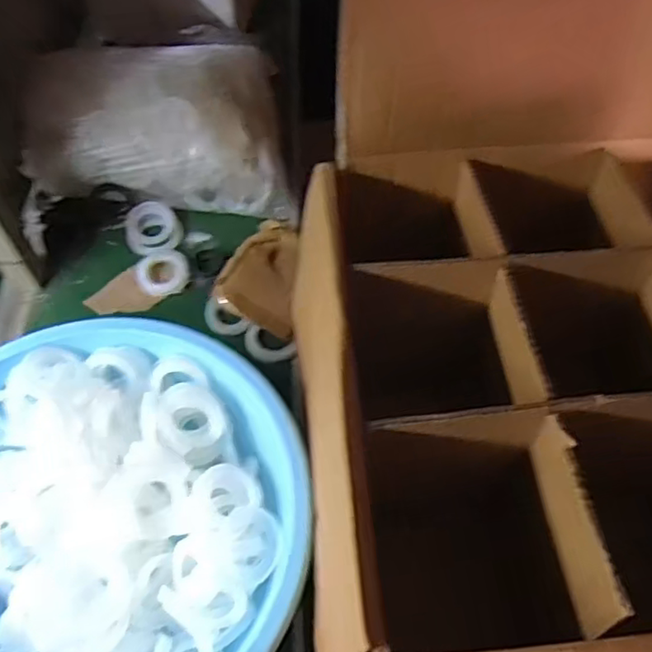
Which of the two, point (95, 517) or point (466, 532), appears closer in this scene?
point (466, 532)

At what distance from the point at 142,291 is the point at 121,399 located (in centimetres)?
23.2

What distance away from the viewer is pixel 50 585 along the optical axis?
0.544m

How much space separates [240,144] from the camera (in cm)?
83.3

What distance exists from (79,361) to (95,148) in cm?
31.6

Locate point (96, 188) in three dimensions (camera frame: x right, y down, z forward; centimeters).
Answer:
(-30.3, -18.2, 85.3)

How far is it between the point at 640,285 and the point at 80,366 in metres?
0.501

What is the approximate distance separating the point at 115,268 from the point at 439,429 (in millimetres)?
583

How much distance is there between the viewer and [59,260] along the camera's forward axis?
83.9cm

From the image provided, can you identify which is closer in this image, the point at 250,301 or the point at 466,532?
the point at 466,532

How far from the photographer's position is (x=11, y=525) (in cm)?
58.1

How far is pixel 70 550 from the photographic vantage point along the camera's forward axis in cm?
55.5

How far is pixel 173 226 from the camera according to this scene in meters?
0.871

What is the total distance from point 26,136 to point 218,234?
0.275 m

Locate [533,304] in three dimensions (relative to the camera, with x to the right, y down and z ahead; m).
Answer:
(0.192, -0.019, 0.596)

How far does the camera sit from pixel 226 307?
781 millimetres

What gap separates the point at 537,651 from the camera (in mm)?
325

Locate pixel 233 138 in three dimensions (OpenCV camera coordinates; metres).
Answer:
(-0.119, -0.241, 0.825)

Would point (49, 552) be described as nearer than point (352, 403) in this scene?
No

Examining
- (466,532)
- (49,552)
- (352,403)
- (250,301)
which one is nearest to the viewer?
(352,403)

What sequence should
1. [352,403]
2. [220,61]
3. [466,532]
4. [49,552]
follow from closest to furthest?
[352,403], [466,532], [49,552], [220,61]

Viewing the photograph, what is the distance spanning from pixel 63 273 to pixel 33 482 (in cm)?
33.2

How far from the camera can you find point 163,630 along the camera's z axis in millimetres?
568
